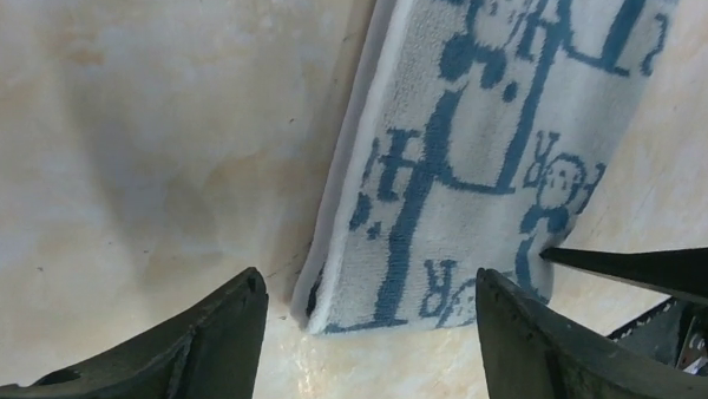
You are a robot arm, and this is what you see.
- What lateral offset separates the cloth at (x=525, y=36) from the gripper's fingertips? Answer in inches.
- Relative to the jaws, the side-to-side position of the cloth at (x=525, y=36) is 2.0 inches to the right.
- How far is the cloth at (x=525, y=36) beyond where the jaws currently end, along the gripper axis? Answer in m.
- For the fingertips to be even with the cloth at (x=525, y=36), the arm must advance 0.072 meters.
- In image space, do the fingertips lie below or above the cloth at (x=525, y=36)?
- In the frame, the fingertips are below the cloth at (x=525, y=36).
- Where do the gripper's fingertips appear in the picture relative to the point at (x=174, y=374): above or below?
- In the picture, the gripper's fingertips are above the point at (x=174, y=374).
